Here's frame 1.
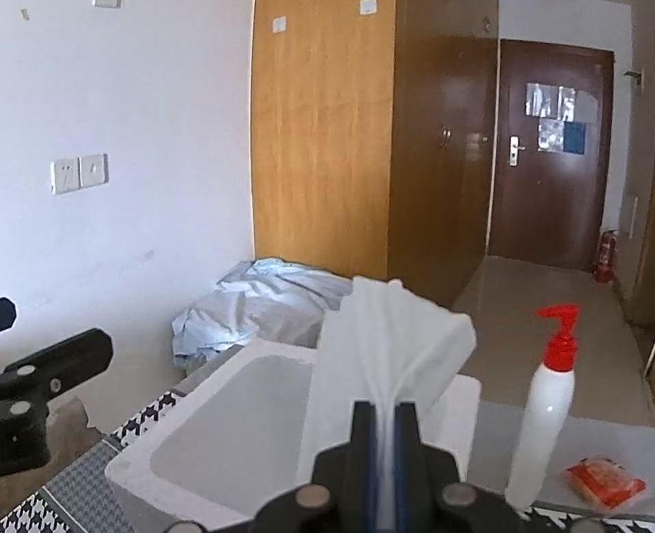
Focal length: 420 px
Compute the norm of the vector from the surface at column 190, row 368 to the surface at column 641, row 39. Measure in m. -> 3.67 meters
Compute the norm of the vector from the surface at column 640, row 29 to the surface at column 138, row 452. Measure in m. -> 3.79 meters
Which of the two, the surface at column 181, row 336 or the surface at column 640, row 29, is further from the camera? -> the surface at column 640, row 29
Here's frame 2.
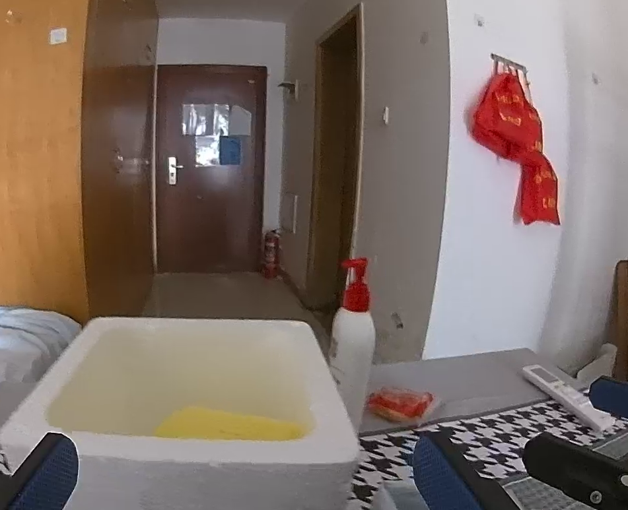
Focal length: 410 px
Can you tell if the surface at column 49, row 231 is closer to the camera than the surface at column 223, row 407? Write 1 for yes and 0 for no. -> 0
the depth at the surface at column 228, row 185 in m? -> 3.77 meters
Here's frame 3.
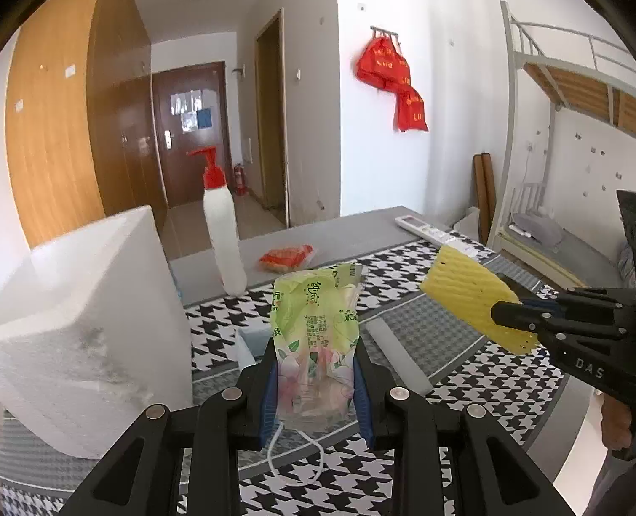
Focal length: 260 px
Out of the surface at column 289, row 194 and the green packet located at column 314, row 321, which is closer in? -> the green packet located at column 314, row 321
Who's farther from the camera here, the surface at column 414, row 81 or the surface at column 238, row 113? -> the surface at column 238, row 113
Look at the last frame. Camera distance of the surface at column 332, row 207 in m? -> 1.56 meters
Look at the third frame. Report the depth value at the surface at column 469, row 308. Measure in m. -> 0.17 meters
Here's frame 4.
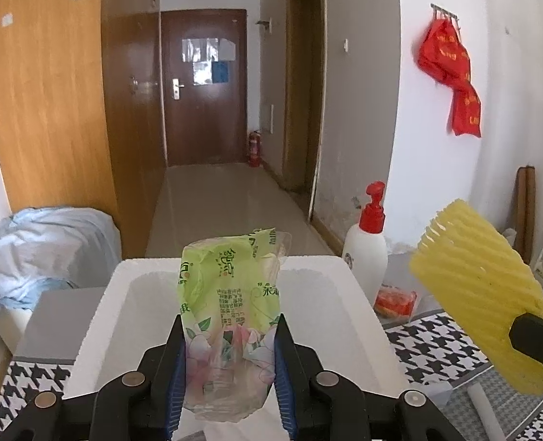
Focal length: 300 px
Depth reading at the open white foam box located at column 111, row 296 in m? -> 0.17 meters
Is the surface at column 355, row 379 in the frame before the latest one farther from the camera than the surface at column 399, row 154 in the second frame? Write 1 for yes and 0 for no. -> 0
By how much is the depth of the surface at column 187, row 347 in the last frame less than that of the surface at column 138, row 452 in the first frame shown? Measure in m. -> 0.11 meters
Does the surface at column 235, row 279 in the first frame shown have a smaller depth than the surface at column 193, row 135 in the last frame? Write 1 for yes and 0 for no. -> 1
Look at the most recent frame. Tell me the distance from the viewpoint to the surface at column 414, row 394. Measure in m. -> 0.07 meters
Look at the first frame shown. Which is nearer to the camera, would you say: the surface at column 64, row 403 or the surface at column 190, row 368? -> the surface at column 64, row 403
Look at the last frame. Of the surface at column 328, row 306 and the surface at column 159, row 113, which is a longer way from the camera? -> the surface at column 159, row 113
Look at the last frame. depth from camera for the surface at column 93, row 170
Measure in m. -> 1.11 meters
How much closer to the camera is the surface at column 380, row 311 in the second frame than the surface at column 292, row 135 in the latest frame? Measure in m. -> 0.77 meters
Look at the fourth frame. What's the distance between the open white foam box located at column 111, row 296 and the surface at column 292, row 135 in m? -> 2.71 meters
